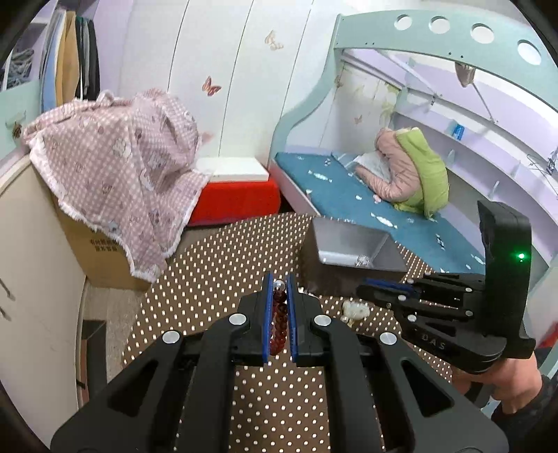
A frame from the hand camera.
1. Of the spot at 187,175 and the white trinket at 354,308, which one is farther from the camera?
the spot at 187,175
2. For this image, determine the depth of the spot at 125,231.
64.1 centimetres
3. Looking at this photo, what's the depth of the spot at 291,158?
151.2 centimetres
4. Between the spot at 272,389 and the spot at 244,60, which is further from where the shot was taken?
the spot at 244,60
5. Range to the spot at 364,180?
144.9 centimetres
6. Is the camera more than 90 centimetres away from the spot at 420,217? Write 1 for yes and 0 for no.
1
